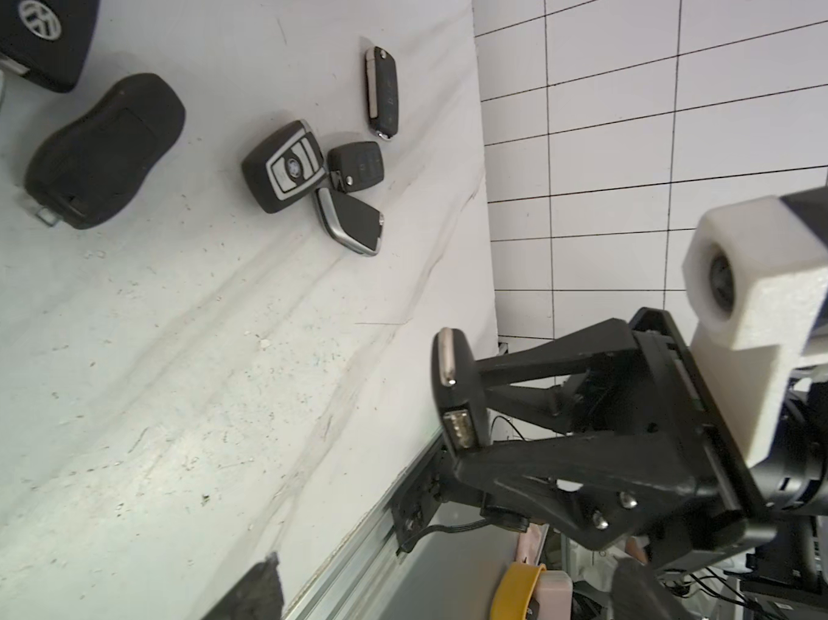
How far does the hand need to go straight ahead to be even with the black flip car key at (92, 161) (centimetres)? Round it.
12 centimetres.
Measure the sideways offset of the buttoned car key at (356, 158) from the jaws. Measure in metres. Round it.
Left by 0.07 metres.
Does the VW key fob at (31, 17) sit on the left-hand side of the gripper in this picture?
Yes.
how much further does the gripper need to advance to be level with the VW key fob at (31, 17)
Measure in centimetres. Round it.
13 centimetres.
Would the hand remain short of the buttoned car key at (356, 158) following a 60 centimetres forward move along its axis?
No.
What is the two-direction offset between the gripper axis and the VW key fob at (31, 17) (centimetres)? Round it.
Left by 16 centimetres; up by 12 centimetres.
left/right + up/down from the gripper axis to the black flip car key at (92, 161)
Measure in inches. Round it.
Left by 6 inches; up by 3 inches.
